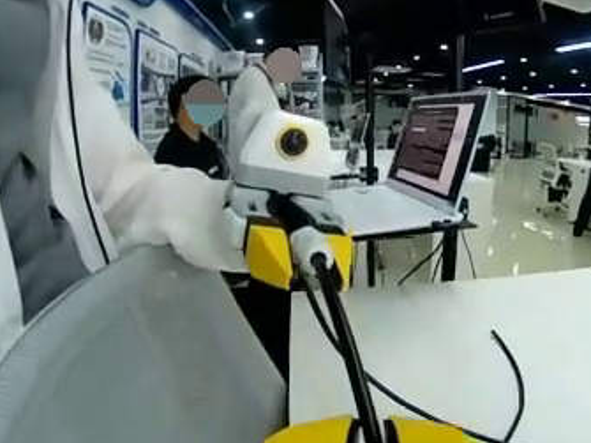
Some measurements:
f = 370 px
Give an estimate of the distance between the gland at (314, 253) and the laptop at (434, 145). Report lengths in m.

0.643

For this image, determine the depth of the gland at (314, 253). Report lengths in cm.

19.9

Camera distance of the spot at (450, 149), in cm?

68.0

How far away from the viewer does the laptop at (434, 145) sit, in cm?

74.6

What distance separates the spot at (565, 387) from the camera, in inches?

14.1

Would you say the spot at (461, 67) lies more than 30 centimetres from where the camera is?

Yes

